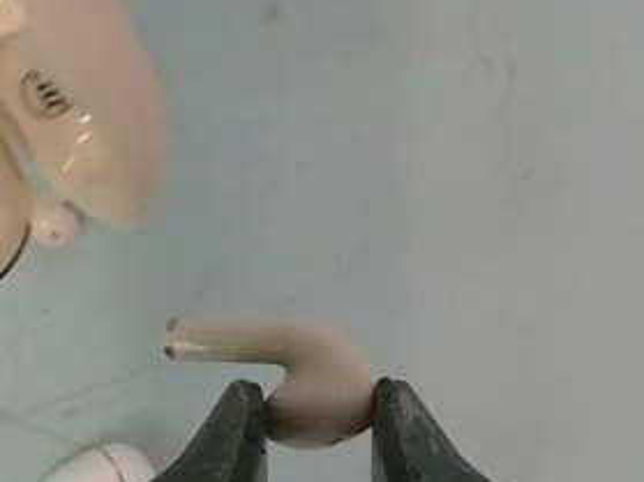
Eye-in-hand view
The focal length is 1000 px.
true distance the spot at pixel (481, 427) to the tan earbud at pixel (305, 377): 15 inches
the tan earbud at pixel (305, 377) depth: 5 inches
the spot at pixel (227, 462)–the spot at pixel (328, 460) distance: 13 inches
the spot at pixel (511, 194) depth estimate: 18 inches
depth of the spot at pixel (370, 217): 16 inches
the spot at pixel (511, 194) to the spot at pixel (361, 298) dist: 4 inches
the spot at pixel (328, 460) depth: 17 inches
